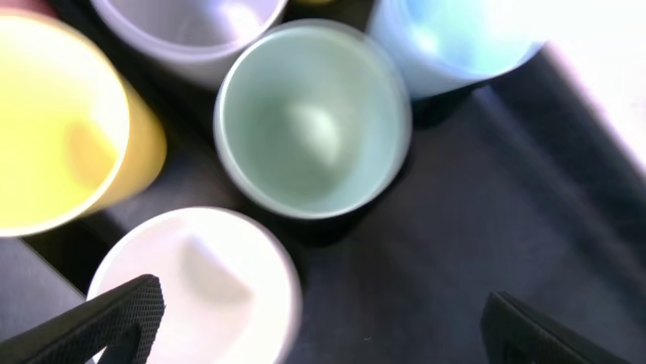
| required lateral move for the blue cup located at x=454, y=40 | right |
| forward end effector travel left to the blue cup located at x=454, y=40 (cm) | 10.4 |
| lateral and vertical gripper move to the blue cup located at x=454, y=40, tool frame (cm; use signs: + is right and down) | 6.2, -6.3 |
